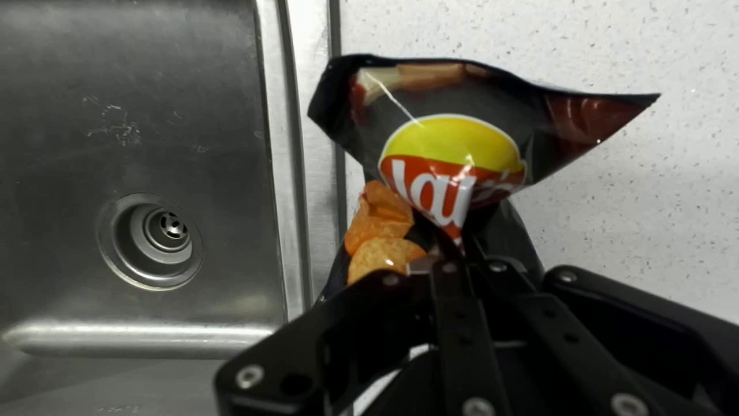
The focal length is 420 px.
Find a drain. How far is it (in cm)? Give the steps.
Position in the image: (150, 243)
Edge pixels: (98, 241), (201, 241)
Span in pixels = 201 − 98 = 103 px
Real span ≈ 11.5 cm
Distance = focal length × real span / span in pixels = 420 × 11.5 / 103 = 46.9 cm
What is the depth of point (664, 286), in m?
0.317
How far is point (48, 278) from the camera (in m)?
0.478
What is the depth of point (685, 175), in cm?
28.8
